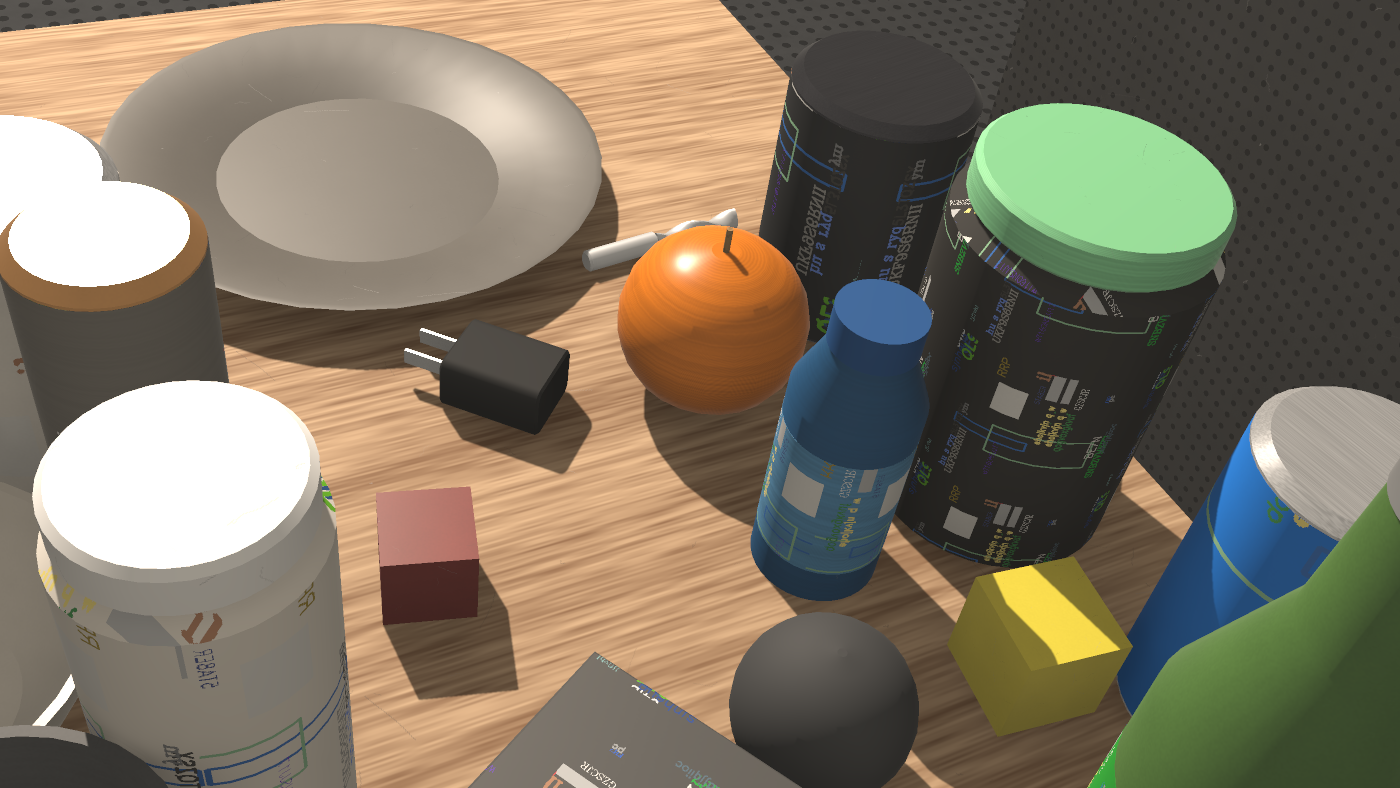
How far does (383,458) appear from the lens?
50.5 centimetres

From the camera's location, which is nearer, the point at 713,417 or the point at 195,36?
the point at 713,417

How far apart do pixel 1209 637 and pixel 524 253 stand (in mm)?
347

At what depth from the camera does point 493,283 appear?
55.5 cm

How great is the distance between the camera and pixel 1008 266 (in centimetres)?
42.3

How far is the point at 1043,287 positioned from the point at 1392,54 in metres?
0.439

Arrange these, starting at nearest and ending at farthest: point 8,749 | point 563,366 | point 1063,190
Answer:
point 8,749 → point 1063,190 → point 563,366

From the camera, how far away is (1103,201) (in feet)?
1.386

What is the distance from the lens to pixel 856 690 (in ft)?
1.291

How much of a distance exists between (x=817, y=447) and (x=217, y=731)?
199mm

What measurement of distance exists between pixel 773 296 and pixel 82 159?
0.232m

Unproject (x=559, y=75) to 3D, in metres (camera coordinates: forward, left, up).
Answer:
(0.702, 0.071, 0.160)

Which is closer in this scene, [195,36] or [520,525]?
[520,525]

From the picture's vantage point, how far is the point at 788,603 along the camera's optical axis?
0.481m

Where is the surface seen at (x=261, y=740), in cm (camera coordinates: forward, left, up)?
(32.4, 10.2, -8.0)

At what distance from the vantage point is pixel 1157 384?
448 mm

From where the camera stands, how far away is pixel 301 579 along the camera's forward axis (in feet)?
0.997
